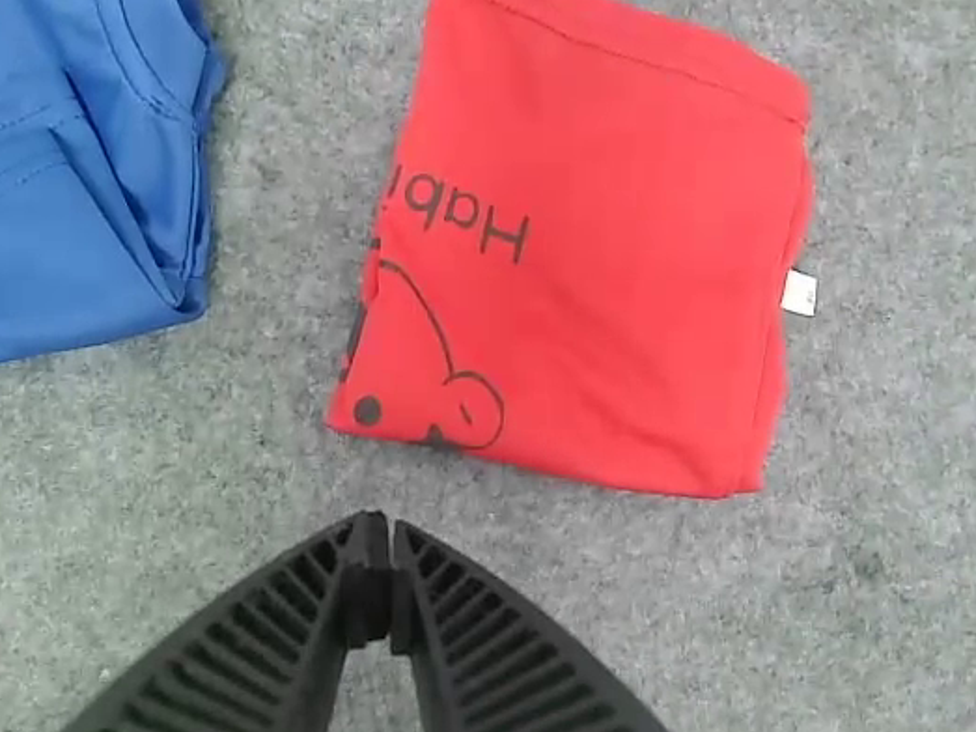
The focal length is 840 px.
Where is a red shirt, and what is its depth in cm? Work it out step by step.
Position in the image: (588, 230)
Edges: (539, 470), (652, 13)
Size in the image = √((652 - 539)² + (470 - 13)²) = 471 px
Actual size ≈ 16.2 cm
Distance = focal length × actual size / size in the image = 840 × 16.2 / 471 = 28.9 cm
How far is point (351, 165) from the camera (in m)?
0.30
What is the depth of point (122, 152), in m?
0.26
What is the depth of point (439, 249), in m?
0.29
